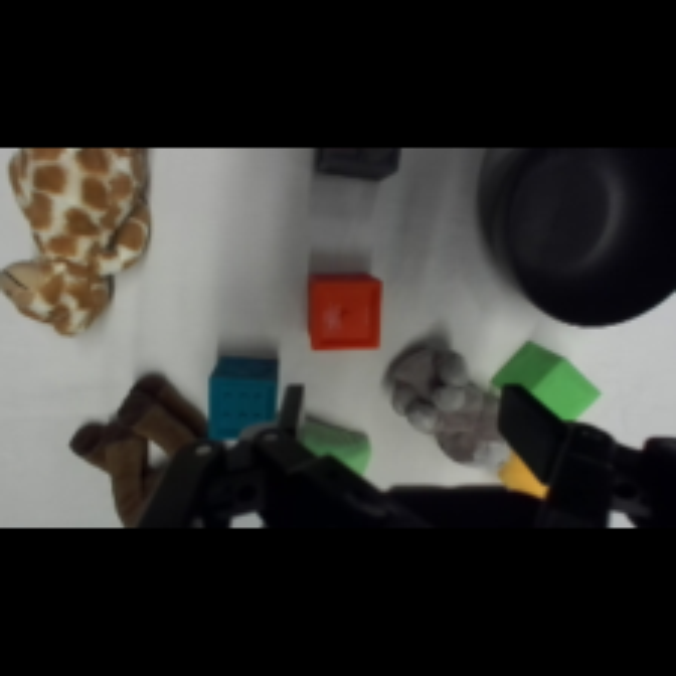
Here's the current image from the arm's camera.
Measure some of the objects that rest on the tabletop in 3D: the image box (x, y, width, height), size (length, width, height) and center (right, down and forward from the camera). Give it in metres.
- gray plush toy: [389, 347, 121, 124], [0.123, 0.069, 0.070], [0.104, 0.064, 0.338] m

